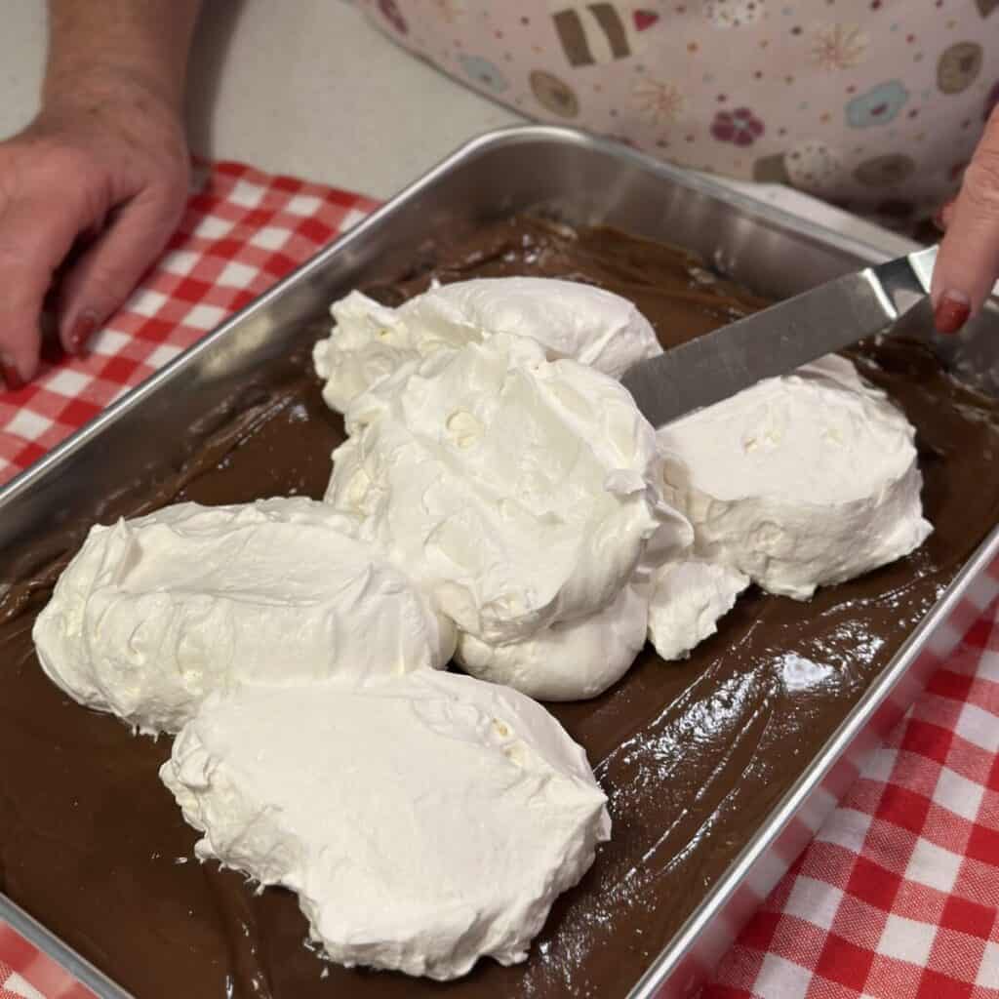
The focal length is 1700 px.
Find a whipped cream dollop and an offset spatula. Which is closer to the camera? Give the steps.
Whipped cream dollop: at (396, 815), depth: about 47.0 cm
Offset spatula: at (783, 337), depth: about 57.9 cm
Comparison: 47.0 < 57.9
Closer: whipped cream dollop
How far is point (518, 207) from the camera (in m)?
0.70
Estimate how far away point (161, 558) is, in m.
0.53
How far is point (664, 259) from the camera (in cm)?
67.1
